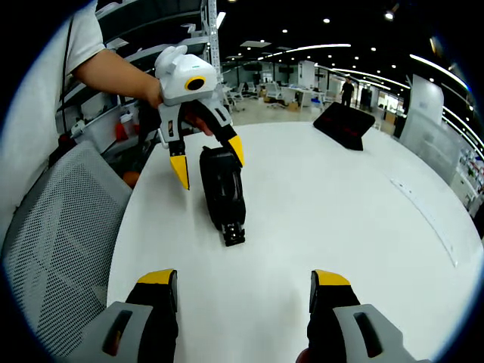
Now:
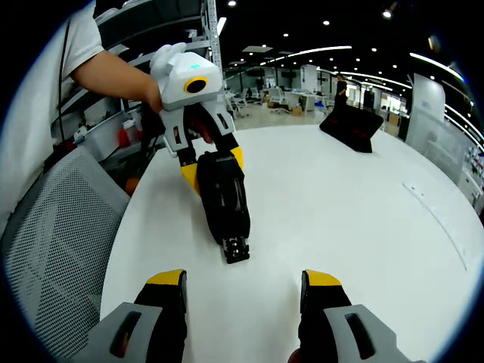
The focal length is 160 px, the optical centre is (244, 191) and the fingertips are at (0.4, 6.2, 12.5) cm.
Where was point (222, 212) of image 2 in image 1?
[222, 201]
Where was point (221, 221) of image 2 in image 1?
[220, 209]
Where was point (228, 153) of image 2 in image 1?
[227, 149]
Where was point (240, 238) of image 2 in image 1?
[237, 224]
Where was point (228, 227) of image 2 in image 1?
[226, 214]
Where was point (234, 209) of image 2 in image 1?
[232, 198]
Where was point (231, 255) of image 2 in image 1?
[229, 238]
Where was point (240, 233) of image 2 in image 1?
[238, 220]
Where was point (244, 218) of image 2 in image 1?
[240, 205]
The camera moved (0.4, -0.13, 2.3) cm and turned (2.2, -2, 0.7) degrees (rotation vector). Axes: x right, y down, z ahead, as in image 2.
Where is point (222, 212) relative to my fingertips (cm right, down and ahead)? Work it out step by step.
In image 1: (222, 201)
Lens distortion: small
With the camera's turn undone = (222, 201) rotated by (-2.2, 2, -0.7) degrees = (228, 207)
Parallax in x = 228 - 222 = 6 px, too small to triangulate
Estimated depth ~ 15.2 cm
Right of the camera = (x - centre x) * depth / focal length = (222 - 244) * 15.2 / 160 = -2.1 cm
Down from the camera = (y - centre y) * depth / focal length = (212 - 191) * 15.2 / 160 = 2.0 cm
Offset = (right, down, depth) - fingertips = (-2.1, 2.0, 15.2) - (0.4, 6.2, 12.5) = (-2.5, -4.2, 2.7) cm
Between the fingers? no
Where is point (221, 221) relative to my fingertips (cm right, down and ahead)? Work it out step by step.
In image 1: (220, 209)
Lens distortion: small
With the camera's turn undone = (220, 209) rotated by (-2.2, 2, -0.7) degrees = (226, 215)
Parallax in y = 215 - 221 = -6 px, too small to triangulate
Estimated depth ~ 15.6 cm
Right of the camera = (x - centre x) * depth / focal length = (221 - 244) * 15.6 / 160 = -2.2 cm
Down from the camera = (y - centre y) * depth / focal length = (221 - 191) * 15.6 / 160 = 2.9 cm
Offset = (right, down, depth) - fingertips = (-2.2, 2.9, 15.6) - (0.4, 6.2, 12.5) = (-2.6, -3.3, 3.1) cm
Between the fingers? no
